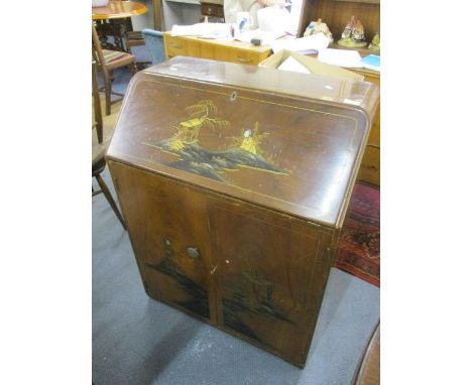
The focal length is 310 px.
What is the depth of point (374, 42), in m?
1.983
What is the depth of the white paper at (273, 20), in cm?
230.7
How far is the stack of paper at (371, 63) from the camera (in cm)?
177.0
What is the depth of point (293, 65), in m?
1.343
